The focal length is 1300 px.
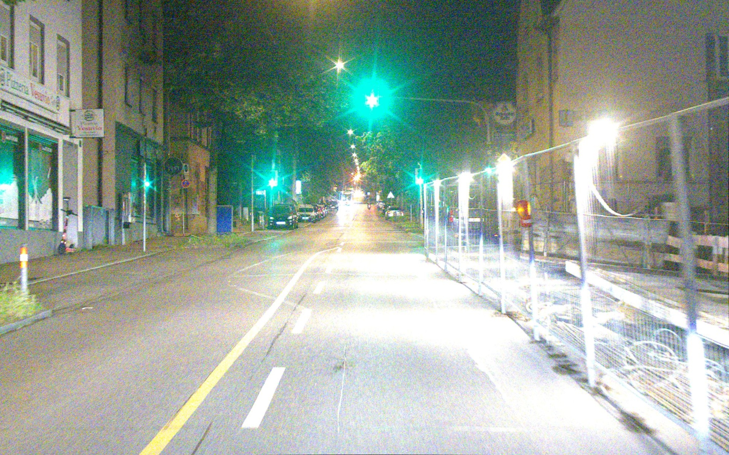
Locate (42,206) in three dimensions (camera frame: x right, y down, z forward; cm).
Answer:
(-821, -43, 3340)

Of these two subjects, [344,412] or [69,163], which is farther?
[69,163]

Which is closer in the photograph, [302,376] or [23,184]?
[302,376]

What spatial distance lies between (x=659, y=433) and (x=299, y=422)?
2.43 metres

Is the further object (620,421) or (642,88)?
(642,88)

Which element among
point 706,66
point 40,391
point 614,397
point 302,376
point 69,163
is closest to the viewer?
point 614,397

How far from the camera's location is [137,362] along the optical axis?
12.6 metres

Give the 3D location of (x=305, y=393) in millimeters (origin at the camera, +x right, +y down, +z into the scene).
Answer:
(-450, 1357, 10397)

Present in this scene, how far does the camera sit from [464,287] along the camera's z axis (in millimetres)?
23403

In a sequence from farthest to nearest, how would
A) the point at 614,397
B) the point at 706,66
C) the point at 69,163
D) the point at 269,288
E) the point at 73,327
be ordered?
1. the point at 706,66
2. the point at 69,163
3. the point at 269,288
4. the point at 73,327
5. the point at 614,397

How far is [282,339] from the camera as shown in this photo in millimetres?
14366

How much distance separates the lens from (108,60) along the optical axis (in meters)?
44.5

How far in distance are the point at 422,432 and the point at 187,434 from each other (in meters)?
1.57

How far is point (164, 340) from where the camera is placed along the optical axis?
1456 centimetres

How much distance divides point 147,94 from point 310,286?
87.0ft

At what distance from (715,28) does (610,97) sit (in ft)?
13.6

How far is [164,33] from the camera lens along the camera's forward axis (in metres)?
52.0

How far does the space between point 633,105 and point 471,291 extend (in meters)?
21.9

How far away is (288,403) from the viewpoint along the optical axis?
9.81 meters

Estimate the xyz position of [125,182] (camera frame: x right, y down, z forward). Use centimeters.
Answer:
(-807, -137, 4442)

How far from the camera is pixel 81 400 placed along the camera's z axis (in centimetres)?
1021

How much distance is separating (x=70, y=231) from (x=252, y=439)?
93.4ft

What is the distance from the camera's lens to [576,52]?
140 feet
